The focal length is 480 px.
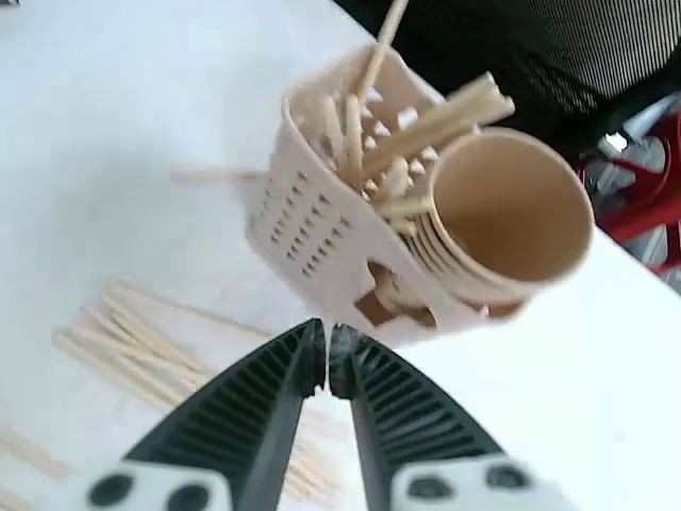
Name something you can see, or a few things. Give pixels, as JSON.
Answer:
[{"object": "stacked paper cups", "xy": [512, 212]}]

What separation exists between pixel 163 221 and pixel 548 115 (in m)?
0.527

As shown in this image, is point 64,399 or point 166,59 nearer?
point 64,399

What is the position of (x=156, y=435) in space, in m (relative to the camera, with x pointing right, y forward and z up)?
(-0.032, 0.088, -0.034)

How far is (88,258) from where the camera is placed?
0.330m

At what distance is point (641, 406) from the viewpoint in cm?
41.9

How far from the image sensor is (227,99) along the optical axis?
0.402m

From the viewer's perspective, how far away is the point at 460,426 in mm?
90

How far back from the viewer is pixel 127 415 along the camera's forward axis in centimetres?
30.9

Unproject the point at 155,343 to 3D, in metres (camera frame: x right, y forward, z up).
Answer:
(-0.120, 0.326, -0.064)

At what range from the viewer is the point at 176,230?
353 mm

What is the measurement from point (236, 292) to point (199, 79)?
183mm

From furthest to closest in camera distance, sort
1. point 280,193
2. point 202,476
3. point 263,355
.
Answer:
point 280,193 → point 263,355 → point 202,476

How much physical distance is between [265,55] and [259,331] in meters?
0.242

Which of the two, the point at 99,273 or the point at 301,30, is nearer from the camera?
the point at 99,273

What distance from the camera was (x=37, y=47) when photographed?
0.368m

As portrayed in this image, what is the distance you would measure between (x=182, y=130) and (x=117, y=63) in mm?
75

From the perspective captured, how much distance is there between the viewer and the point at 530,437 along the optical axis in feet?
1.252
